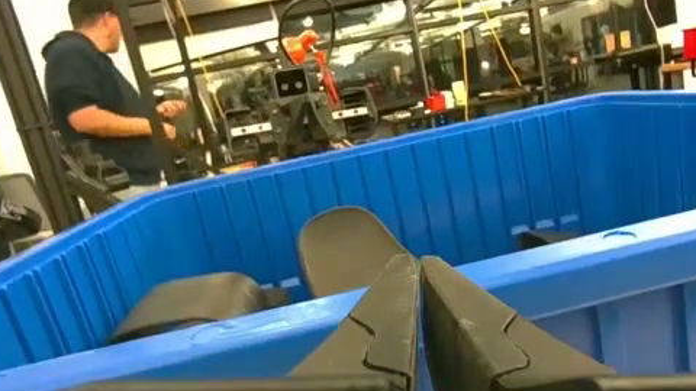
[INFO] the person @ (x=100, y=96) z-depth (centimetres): 190
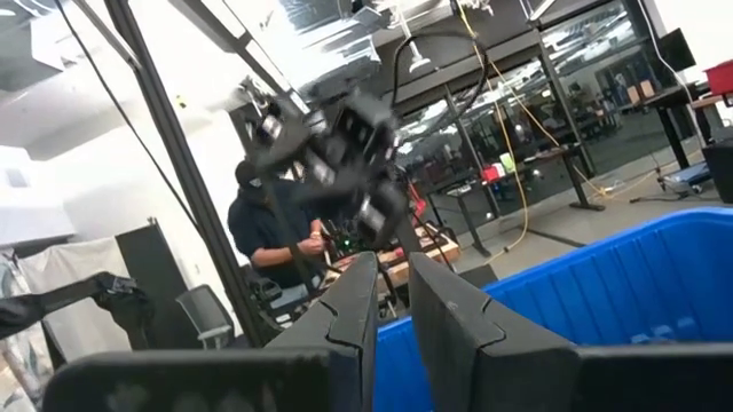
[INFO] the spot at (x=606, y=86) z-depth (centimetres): 464
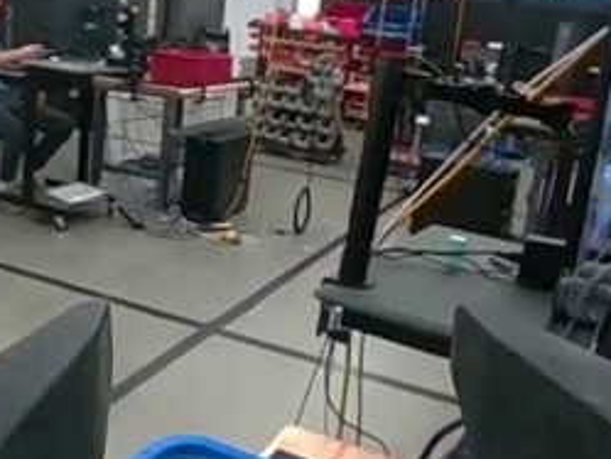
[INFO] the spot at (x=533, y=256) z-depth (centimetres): 156
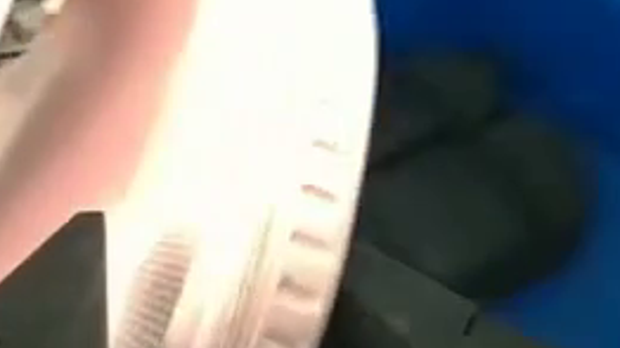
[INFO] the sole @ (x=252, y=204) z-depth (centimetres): 9
